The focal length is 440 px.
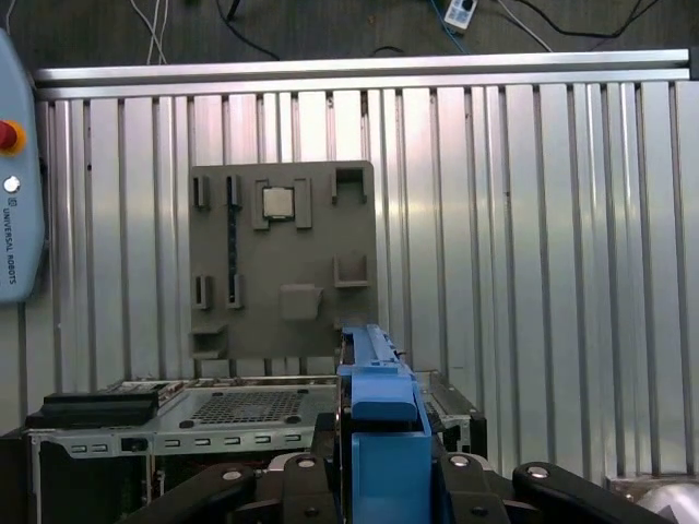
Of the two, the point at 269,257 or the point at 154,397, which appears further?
the point at 269,257

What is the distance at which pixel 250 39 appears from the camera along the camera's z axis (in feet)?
4.42

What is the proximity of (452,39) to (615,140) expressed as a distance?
3.360 ft

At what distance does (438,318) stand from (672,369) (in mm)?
278

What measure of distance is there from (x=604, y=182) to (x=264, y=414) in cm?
45.0

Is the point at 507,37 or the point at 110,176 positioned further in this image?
the point at 507,37

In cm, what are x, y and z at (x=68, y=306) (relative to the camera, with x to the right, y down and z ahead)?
(-31.8, 4.5, 49.1)

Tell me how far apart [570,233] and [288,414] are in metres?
0.37

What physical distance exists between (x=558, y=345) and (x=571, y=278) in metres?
0.08

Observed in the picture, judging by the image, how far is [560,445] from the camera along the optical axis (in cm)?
49.1

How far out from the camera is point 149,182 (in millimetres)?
495

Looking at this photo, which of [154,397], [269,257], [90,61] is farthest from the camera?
[90,61]

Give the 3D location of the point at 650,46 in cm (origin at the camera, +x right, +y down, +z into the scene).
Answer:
(97.4, -70.9, 137.6)

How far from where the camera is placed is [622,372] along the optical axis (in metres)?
0.49

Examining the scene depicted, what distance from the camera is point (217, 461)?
33.3 centimetres

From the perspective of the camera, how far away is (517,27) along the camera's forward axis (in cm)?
136.0

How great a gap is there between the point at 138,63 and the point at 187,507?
1.56 m

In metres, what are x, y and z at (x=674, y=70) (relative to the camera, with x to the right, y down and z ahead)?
(0.383, -0.230, 0.502)

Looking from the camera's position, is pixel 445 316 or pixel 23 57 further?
pixel 23 57

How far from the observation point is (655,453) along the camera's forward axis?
494 mm

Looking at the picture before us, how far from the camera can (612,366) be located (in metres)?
0.49

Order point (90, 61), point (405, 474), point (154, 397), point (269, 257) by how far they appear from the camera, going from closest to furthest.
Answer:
point (405, 474) → point (154, 397) → point (269, 257) → point (90, 61)

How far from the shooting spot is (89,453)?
0.31 metres
